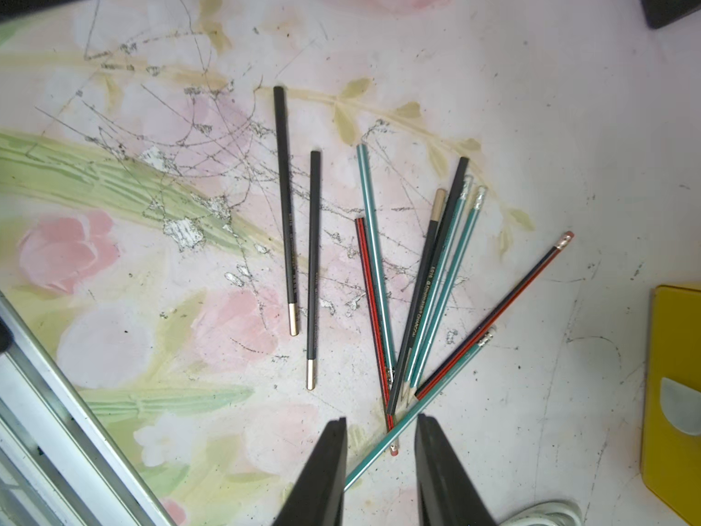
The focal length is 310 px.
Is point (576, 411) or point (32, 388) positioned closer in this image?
point (32, 388)

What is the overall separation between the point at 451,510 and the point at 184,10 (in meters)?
0.306

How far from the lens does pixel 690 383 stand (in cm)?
23.2

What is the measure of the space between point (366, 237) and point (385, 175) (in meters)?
0.049

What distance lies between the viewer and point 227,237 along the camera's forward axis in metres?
0.246

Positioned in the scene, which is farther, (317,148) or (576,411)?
(576,411)

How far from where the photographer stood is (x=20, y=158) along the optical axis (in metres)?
0.235

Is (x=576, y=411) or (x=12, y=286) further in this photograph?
(x=576, y=411)

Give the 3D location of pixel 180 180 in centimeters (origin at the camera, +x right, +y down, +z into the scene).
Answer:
(-12.4, -5.7, 24.0)

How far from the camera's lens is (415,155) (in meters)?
0.246

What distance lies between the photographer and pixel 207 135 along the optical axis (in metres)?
0.238

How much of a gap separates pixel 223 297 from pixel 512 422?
272 millimetres

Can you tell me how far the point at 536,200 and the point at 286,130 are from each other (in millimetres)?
215

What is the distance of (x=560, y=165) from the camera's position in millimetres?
252

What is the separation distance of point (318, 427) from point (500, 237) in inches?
8.47

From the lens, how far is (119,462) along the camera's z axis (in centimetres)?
25.7

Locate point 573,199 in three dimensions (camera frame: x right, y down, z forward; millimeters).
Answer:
(198, -52, 255)

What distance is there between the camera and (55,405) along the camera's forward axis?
25.1 centimetres

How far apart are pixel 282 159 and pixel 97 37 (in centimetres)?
14.5

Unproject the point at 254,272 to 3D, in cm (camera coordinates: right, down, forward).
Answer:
(-7.3, 0.7, 24.9)

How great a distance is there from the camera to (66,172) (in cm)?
23.7
